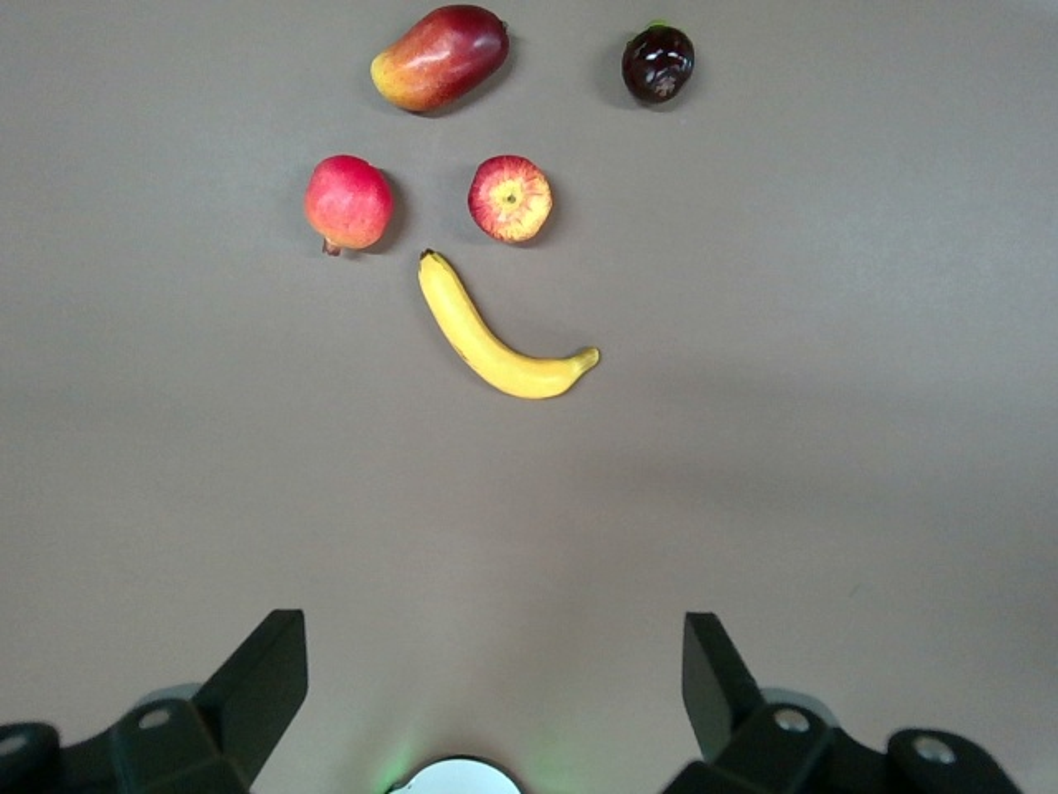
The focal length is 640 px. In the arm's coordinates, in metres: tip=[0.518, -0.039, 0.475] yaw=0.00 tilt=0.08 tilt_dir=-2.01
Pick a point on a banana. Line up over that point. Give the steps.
Banana: pixel (519, 376)
Spot straight below the gripper: (540, 392)
Error right in the image: about -0.019 m
Error up in the image: about 0.016 m
Image right, in the arm's axes = (cos(yaw), sin(yaw)) = (cos(0.00), sin(0.00)) = (1.000, 0.000)
Image up, in the arm's axes = (-sin(yaw), cos(yaw)) = (0.000, 1.000)
Move = error right * image right + error up * image up = -0.019 * (1.000, 0.000) + 0.016 * (0.000, 1.000) = (-0.019, 0.016) m
Target = tip + move = (0.518, -0.039) + (-0.019, 0.016) = (0.499, -0.023) m
Distance to move = sqrt((-0.019)^2 + 0.016^2) = 0.025 m
Lined up before the move (within 0.02 m)? 0.025 >= 0.02, so no
